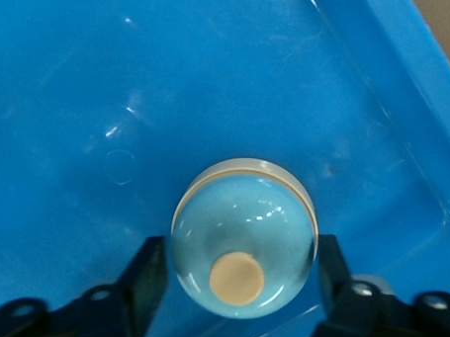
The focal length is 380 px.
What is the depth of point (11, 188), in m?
0.18
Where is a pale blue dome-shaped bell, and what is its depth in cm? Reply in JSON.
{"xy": [244, 234], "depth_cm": 13.8}
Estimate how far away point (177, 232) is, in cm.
14.7
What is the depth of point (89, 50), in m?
0.17
